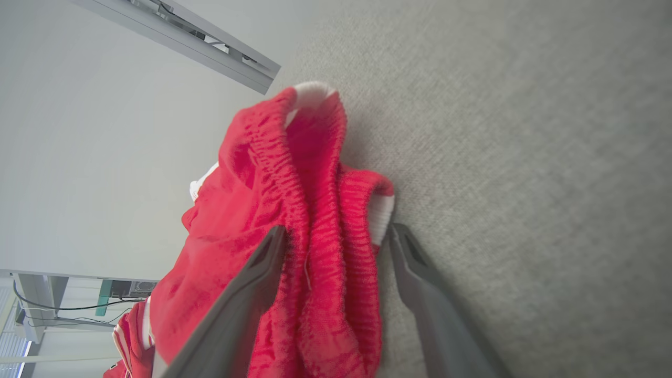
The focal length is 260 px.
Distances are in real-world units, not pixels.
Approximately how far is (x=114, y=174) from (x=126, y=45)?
12.94 inches

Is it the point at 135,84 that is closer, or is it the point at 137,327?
the point at 137,327

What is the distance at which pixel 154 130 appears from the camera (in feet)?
1.832

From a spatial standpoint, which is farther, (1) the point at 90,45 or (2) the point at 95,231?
(2) the point at 95,231

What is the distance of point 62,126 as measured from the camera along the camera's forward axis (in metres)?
0.502

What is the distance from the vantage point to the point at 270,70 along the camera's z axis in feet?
1.730

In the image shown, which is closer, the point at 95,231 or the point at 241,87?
the point at 241,87

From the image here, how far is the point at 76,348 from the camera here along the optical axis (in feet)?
5.519

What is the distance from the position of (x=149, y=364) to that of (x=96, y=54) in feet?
1.704

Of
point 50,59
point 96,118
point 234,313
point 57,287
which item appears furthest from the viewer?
point 57,287

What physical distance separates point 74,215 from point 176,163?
0.352m

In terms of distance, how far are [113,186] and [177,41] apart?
0.424 metres

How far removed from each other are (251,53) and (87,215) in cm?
65.0

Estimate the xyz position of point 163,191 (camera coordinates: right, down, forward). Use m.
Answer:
(-0.471, -0.049, 0.698)

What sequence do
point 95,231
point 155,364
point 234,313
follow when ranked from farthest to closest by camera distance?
point 95,231 > point 155,364 > point 234,313

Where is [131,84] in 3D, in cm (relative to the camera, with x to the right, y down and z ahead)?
(-38.8, -23.8, 47.8)

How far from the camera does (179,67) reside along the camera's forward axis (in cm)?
47.7

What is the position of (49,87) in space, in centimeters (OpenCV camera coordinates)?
(-52.3, -22.4, 44.4)

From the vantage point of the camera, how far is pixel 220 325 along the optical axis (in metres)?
0.065

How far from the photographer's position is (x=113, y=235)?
783mm

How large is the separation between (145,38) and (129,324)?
0.468 meters

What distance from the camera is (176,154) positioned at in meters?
0.619

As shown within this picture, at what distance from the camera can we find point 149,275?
1.008 m
